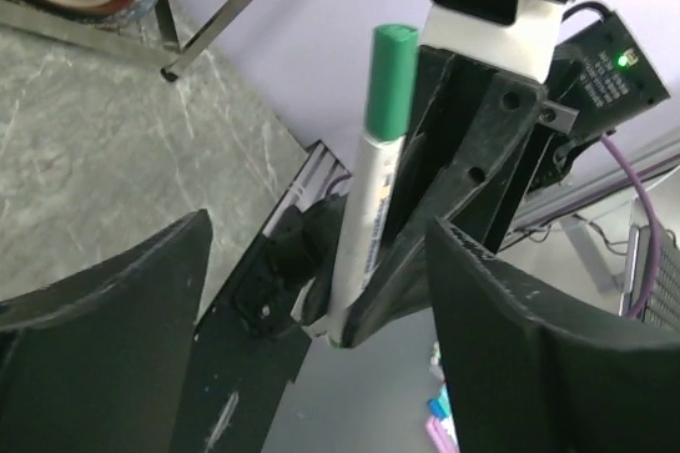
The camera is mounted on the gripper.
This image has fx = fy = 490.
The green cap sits 124 millimetres from the camera.
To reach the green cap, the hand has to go right.
